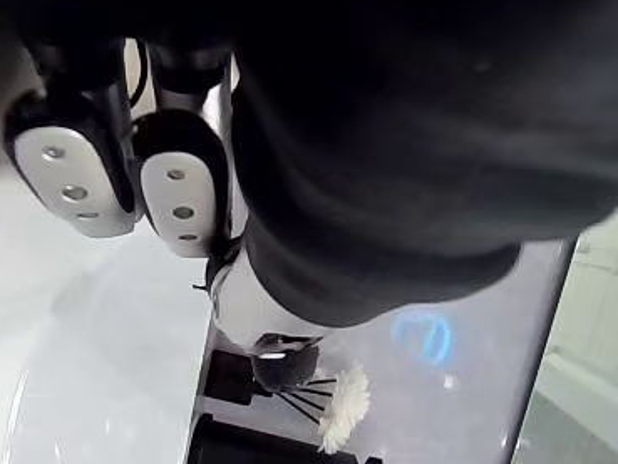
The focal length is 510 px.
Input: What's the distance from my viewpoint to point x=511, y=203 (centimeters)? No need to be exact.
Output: 6cm
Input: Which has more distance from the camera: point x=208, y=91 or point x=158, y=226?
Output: point x=158, y=226
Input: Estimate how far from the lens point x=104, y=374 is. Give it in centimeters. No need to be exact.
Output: 34cm
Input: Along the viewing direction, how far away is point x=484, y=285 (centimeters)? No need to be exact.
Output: 8cm
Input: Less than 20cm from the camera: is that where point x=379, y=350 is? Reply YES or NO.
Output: NO
